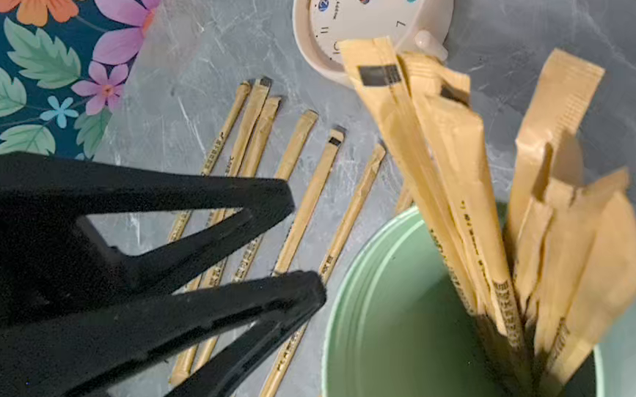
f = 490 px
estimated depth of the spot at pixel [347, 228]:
38.7 cm
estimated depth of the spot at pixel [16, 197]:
17.2 cm
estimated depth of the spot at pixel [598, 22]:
27.8 cm
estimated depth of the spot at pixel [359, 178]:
38.7 cm
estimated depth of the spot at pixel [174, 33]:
56.9 cm
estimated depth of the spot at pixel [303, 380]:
39.5 cm
